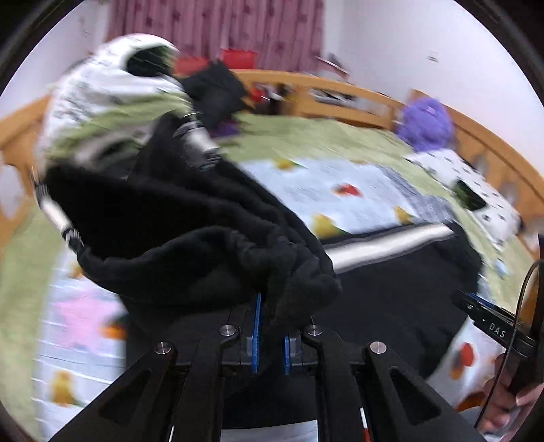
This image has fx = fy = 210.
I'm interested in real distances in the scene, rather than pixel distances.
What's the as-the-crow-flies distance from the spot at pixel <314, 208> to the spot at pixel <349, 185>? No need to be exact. Close to 16 cm.
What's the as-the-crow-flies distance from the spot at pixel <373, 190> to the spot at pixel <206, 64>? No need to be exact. Close to 199 cm.
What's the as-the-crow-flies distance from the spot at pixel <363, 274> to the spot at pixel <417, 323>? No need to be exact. Close to 13 cm.
